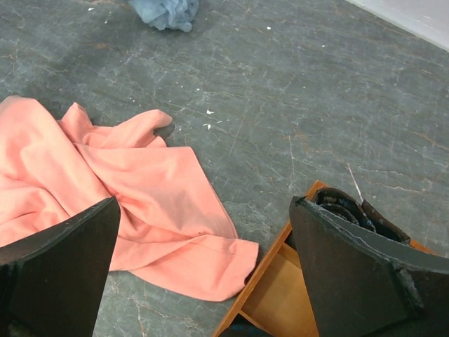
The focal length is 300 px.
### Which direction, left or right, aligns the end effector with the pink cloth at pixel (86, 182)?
Left.

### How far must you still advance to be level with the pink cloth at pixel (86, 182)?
~143 millimetres.

